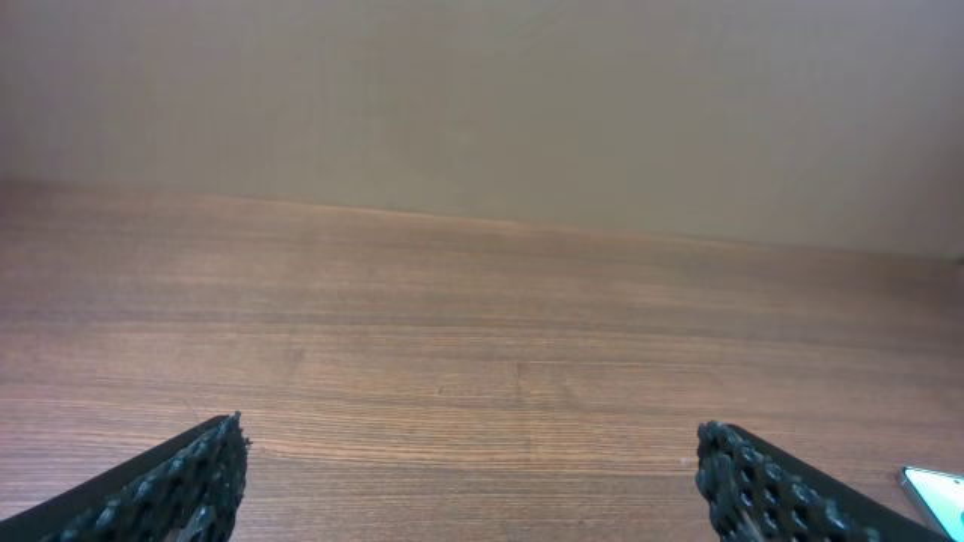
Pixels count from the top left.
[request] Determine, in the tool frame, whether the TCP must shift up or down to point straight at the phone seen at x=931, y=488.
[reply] down
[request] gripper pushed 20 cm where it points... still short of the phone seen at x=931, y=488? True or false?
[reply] false
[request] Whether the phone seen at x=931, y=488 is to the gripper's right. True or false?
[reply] true
